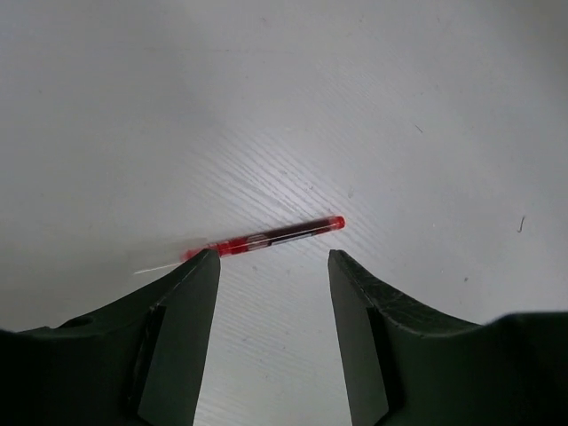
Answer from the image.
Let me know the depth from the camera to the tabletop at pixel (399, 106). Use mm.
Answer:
roughly 278 millimetres
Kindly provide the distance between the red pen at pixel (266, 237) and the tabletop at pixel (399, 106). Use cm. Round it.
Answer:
roughly 16 centimetres
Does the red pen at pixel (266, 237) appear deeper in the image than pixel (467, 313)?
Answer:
no
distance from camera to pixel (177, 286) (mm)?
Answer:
roughly 100 millimetres
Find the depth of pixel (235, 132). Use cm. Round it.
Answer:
roughly 22 centimetres
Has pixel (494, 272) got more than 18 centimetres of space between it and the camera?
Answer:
yes
